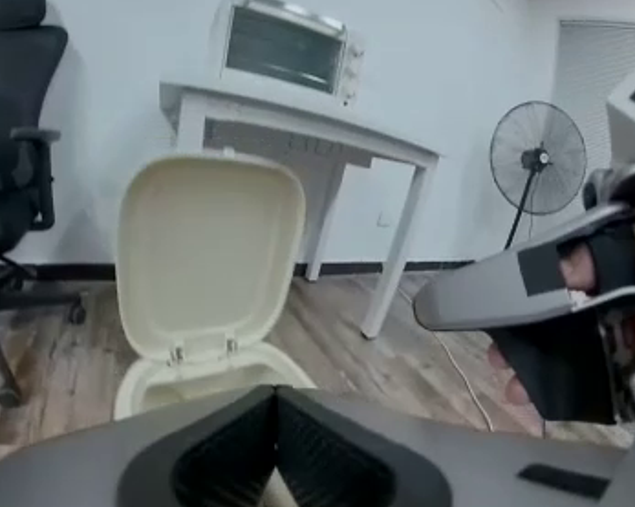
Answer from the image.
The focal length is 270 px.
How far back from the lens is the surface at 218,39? I'd estimate 53.2 cm.
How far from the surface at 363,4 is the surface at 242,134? Best guess: 99.8 cm.
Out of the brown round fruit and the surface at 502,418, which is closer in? The camera can't see the brown round fruit from here.
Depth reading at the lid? Around 25.5 cm.
